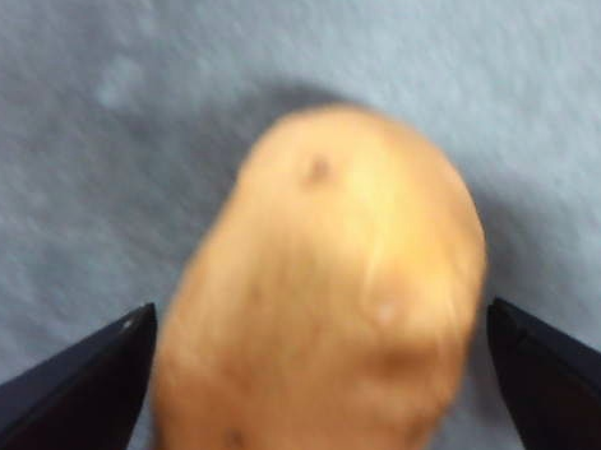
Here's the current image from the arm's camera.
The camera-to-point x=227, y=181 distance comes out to 16.0 cm.
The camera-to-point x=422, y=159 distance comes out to 11.8 cm.
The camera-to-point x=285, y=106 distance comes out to 15.5 cm.
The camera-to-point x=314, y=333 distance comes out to 10.0 cm.
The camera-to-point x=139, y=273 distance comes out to 16.6 cm.
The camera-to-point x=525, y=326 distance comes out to 11.4 cm.
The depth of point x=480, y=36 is 14.3 cm.
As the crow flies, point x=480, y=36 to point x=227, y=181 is 7.6 cm.
